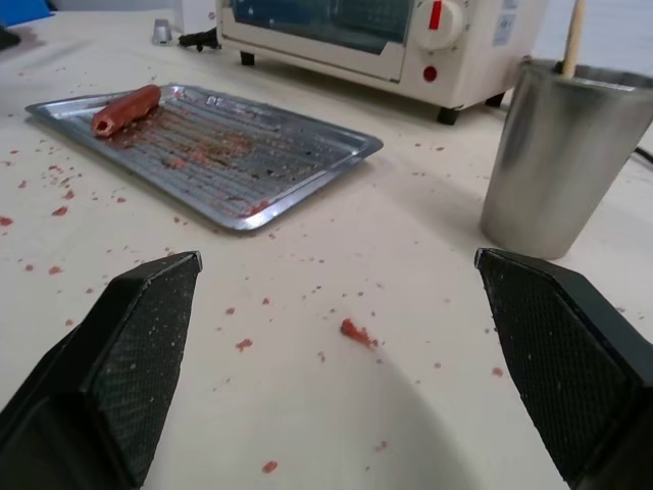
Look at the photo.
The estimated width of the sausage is 0.8 in.
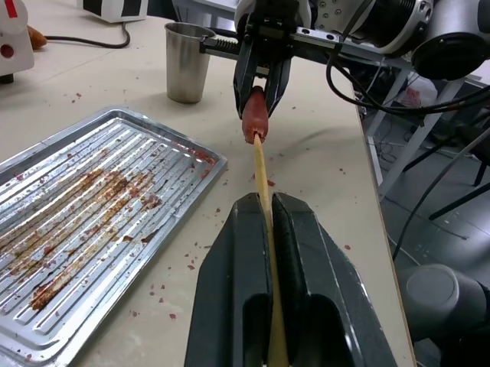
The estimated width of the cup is 2.0 in.
